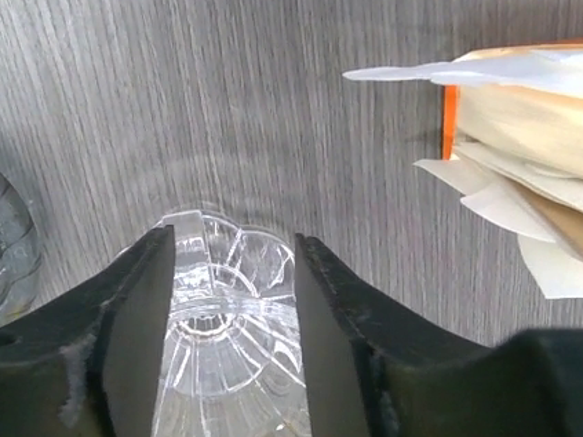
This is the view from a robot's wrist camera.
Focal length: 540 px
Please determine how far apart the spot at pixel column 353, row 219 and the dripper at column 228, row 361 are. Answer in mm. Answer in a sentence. The actual distance between the spot at pixel column 353, row 219 and the dripper at column 228, row 361 is close to 97 mm.
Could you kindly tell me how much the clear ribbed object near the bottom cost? I can't tell its price from the photo.
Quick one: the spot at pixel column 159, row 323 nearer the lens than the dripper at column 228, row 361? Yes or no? yes
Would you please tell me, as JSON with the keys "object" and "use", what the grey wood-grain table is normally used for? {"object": "grey wood-grain table", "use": "providing a flat surface to put things on"}
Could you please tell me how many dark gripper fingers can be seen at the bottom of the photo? Two fingers
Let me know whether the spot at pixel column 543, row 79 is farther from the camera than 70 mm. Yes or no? yes
